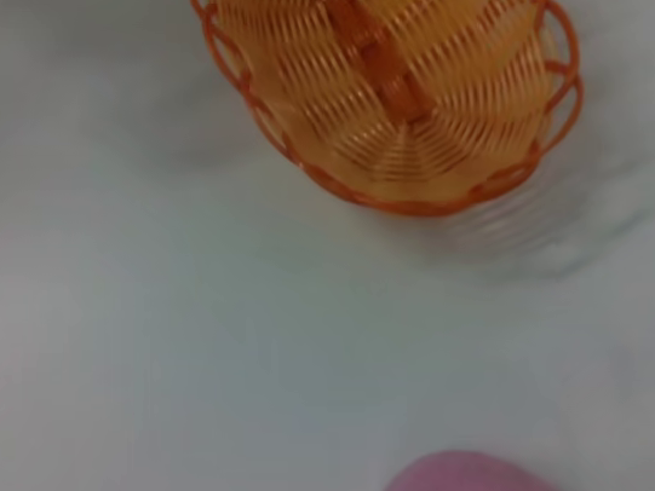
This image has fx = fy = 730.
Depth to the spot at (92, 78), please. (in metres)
0.324 m

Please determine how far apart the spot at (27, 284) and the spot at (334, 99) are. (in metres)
0.142 m

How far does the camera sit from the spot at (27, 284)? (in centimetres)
29.2 cm

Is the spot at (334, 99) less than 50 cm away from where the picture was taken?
yes

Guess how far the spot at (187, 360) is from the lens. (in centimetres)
27.5 cm

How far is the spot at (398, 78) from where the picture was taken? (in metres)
0.296 m

